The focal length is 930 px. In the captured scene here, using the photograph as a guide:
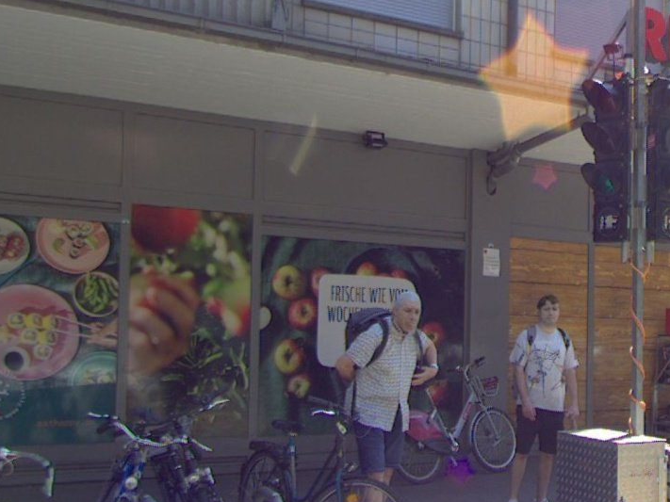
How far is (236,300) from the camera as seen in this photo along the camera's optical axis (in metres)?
9.44

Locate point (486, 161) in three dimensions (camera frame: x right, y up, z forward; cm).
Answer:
(173, 98, 1045)

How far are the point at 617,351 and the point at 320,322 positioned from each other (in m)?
3.91

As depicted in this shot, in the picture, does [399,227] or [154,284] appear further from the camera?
[399,227]

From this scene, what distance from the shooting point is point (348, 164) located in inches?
390

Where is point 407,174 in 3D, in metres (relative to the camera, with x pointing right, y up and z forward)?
(0.81, 0.80, 10.20)

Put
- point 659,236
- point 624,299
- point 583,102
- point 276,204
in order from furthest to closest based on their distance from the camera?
point 624,299 → point 276,204 → point 583,102 → point 659,236

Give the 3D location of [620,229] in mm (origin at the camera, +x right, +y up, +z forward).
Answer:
(2033, 159, 6416)

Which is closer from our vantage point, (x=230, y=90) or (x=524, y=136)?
(x=230, y=90)

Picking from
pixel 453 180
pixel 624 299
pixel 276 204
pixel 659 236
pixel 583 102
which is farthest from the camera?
pixel 624 299

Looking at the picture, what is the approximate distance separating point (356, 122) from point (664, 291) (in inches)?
182

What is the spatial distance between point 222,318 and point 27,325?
67.5 inches

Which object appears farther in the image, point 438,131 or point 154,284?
point 438,131

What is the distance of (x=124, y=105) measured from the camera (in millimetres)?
9205

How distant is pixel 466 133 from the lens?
1017 centimetres

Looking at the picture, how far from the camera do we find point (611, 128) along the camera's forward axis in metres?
6.53

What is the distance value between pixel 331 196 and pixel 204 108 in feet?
4.86

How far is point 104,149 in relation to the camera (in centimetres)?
909

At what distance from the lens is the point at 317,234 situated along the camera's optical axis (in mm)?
9728

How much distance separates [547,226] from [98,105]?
5.01m

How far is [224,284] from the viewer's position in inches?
369

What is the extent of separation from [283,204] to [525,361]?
3.26m

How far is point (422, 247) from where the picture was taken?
10.2 meters
